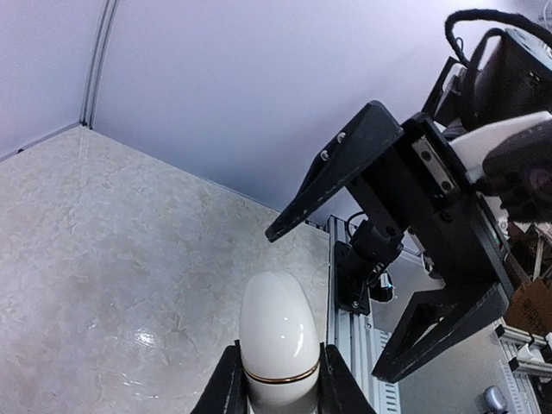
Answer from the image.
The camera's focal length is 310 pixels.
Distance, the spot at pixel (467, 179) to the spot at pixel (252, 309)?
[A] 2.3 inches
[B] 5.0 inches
[B] 5.0 inches

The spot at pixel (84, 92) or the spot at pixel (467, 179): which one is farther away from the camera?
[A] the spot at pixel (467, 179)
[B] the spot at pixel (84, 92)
[B] the spot at pixel (84, 92)

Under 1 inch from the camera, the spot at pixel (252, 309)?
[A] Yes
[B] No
[B] No

